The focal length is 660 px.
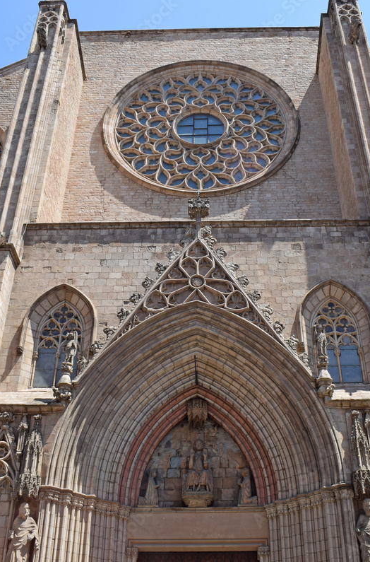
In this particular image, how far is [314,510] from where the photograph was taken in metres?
10.2

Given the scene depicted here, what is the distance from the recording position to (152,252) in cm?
1321

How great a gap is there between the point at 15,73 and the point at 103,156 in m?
4.08

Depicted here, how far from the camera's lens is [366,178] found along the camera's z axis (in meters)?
14.2

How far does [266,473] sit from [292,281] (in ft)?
12.1

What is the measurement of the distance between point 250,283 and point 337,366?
229cm

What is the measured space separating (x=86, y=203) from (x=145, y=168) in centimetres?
202

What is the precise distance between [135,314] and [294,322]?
2.95 m

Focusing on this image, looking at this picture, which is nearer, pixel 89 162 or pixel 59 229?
pixel 59 229

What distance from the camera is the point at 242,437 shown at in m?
11.6

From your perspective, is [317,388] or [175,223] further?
[175,223]

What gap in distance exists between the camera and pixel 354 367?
1210 centimetres

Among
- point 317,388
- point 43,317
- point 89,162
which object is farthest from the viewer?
point 89,162

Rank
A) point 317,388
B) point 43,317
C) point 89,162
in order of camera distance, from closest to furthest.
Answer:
point 317,388, point 43,317, point 89,162

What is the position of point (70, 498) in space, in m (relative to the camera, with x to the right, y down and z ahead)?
(-1.80, 3.41, 10.38)

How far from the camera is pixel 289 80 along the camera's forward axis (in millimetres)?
19681

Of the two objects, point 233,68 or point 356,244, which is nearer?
point 356,244

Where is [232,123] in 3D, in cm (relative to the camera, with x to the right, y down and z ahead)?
(138, -454, 1891)

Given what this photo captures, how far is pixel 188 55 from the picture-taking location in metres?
20.6

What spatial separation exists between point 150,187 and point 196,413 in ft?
23.8

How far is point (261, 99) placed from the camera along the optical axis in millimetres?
19505

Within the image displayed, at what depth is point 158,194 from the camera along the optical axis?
17.1 m

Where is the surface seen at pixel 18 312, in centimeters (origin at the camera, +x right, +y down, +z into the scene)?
(-314, 60, 1253)
